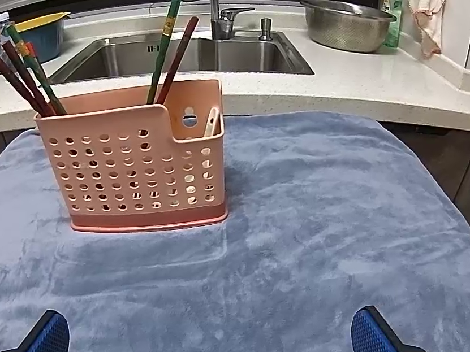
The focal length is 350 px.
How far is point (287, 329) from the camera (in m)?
0.28
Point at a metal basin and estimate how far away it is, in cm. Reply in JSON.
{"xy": [132, 53], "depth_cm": 97.1}
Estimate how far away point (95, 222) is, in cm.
38.5
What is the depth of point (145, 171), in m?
0.34
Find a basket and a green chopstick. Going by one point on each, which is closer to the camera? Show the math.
Basket: at (132, 166), depth ≈ 33.4 cm
Green chopstick: at (176, 0), depth ≈ 26.8 cm
Compare the depths: 26.8 < 33.4
Closer to the camera: green chopstick
